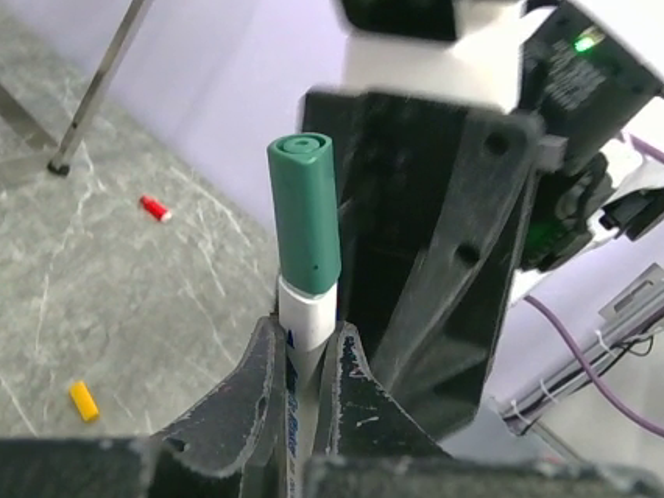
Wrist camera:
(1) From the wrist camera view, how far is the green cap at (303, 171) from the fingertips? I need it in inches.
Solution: Straight-line range from the fingertips to the green cap at (303, 171): 2 inches.
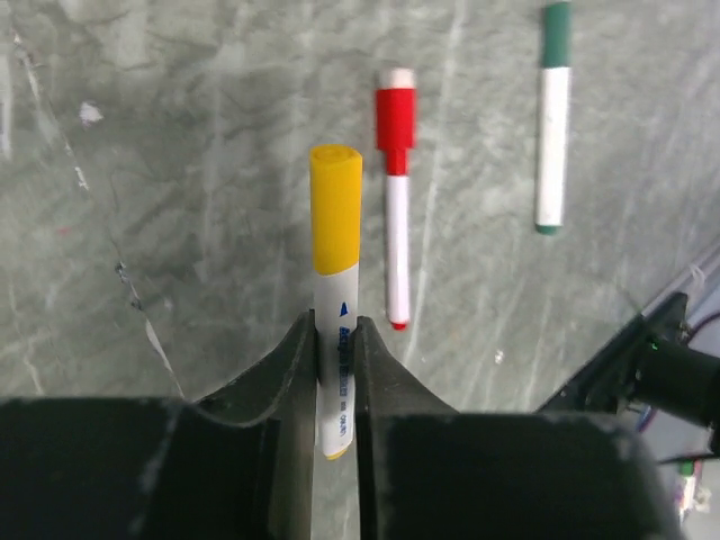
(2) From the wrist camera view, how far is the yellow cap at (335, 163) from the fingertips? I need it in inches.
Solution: Straight-line range from the fingertips to the yellow cap at (335, 163): 3 inches.
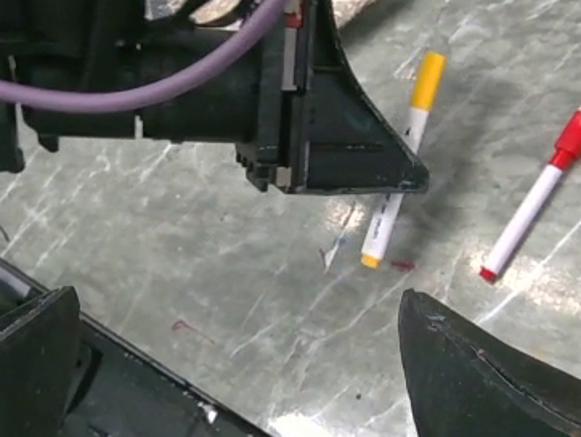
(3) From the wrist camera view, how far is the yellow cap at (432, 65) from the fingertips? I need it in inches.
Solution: Straight-line range from the fingertips to the yellow cap at (432, 65): 10 inches.
